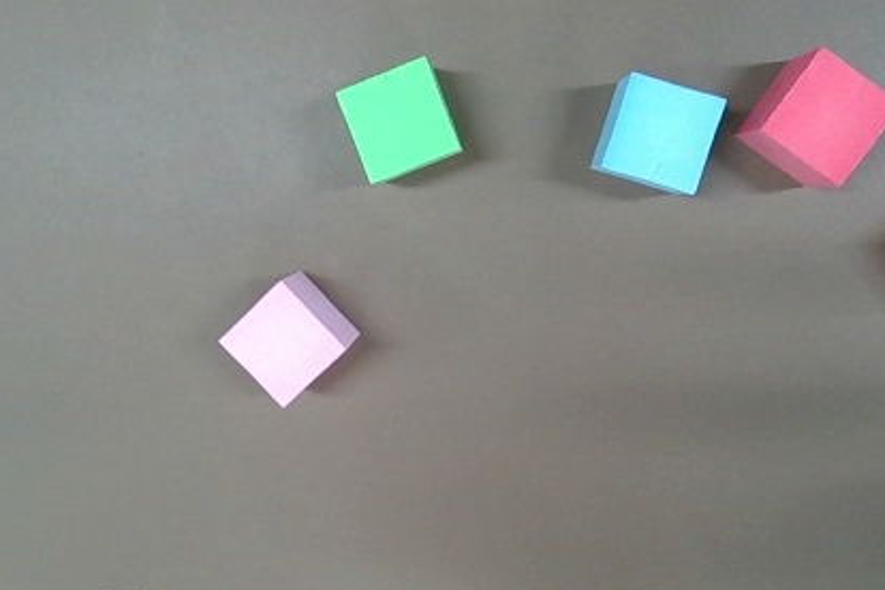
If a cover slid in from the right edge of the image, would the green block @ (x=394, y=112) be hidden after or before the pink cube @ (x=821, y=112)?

after

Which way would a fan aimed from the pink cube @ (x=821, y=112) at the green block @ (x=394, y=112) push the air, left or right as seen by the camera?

left

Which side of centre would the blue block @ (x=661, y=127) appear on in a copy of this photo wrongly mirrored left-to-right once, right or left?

left

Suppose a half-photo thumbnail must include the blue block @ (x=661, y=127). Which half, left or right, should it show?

right

